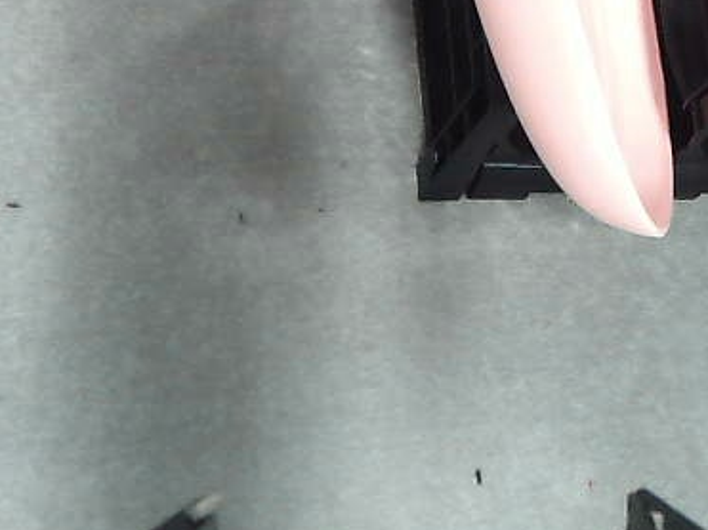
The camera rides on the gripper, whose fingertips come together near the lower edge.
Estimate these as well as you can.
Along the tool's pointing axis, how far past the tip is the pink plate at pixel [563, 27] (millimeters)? 95 mm
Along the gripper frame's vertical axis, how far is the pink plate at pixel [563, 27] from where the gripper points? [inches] up 2.5 in
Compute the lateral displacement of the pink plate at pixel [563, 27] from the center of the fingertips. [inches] right 1.2 in
